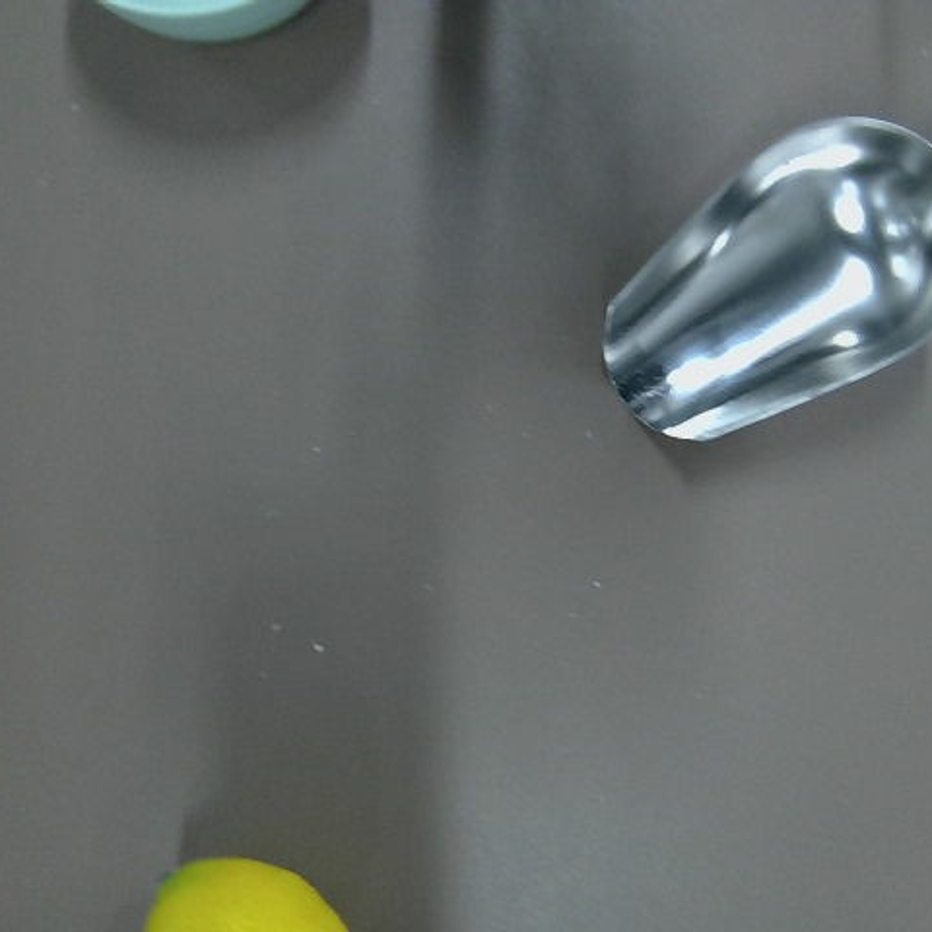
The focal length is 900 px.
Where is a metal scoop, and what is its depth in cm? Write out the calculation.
Location: (789, 280)
Edges: (833, 121), (926, 341)
Span in pixels = sqrt((926 - 833)^2 + (341 - 121)^2) = 239 px
Real span ≈ 9.4 cm
Depth = focal length * real span / span in pixels = 900 * 9.4 / 239 = 35.4 cm
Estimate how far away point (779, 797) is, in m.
0.36
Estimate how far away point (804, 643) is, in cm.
37.0
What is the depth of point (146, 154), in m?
0.39
